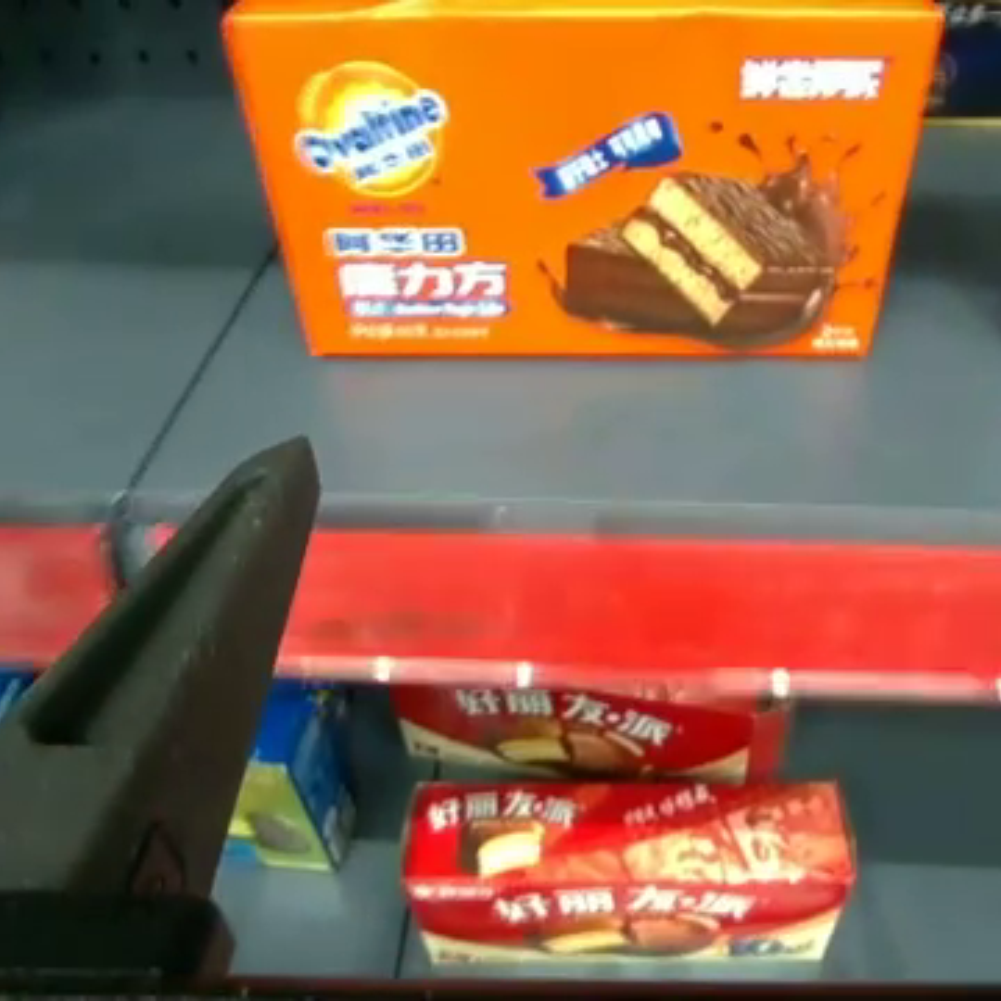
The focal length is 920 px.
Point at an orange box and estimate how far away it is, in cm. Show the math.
Pixel: (582, 171)
Opposite edges: (262, 177), (907, 177)
Size in the image = 907 − 262 = 645 px
Physical size ≈ 17.3 cm
Distance from the camera = focal length × physical size ÷ size in the image = 920 × 17.3 ÷ 645 = 24.7 cm
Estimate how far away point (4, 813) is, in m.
0.067
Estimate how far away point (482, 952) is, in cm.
51.8
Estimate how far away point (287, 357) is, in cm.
29.1
